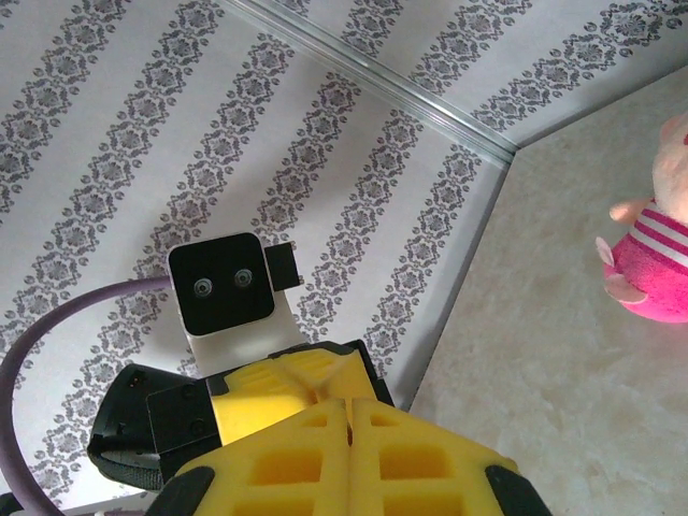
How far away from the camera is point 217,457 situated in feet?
0.220

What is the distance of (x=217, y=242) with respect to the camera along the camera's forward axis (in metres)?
0.191

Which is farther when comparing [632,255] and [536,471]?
[536,471]

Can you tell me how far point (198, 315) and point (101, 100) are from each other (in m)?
0.661

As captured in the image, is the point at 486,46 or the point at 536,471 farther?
the point at 486,46

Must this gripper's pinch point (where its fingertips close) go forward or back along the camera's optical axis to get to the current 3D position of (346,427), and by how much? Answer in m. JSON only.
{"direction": "back", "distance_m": 0.017}

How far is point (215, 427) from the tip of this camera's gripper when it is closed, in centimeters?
10.1

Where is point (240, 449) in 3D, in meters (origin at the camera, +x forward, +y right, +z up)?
(0.069, -0.017, -0.031)

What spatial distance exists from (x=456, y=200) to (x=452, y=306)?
202 mm

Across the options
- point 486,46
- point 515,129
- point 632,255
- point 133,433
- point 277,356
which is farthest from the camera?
point 515,129

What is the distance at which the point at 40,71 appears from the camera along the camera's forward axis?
26.26 inches

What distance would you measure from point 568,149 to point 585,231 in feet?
0.581

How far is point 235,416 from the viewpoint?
12.1 cm

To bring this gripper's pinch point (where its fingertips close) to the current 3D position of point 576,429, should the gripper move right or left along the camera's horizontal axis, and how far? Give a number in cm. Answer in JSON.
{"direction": "right", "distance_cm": 21.3}

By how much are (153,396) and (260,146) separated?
2.040 feet

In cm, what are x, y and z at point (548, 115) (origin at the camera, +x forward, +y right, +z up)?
(67.5, 32.9, 23.7)

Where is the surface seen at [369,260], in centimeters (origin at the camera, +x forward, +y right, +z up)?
(77.1, 4.5, 0.3)

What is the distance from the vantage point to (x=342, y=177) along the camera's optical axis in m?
0.764

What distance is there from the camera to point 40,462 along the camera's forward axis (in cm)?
64.5

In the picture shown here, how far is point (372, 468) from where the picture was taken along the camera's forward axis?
6.4 cm

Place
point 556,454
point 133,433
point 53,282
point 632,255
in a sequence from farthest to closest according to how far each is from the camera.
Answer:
point 53,282 → point 556,454 → point 632,255 → point 133,433

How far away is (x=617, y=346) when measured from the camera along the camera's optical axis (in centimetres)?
38.4

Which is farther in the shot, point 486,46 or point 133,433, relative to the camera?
point 486,46

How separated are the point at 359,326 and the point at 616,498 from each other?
0.481 meters

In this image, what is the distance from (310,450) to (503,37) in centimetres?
64.4

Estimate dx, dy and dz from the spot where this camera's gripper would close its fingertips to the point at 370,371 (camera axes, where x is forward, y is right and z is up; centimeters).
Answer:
(11.7, 1.2, -1.9)

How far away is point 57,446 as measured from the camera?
2.133 feet
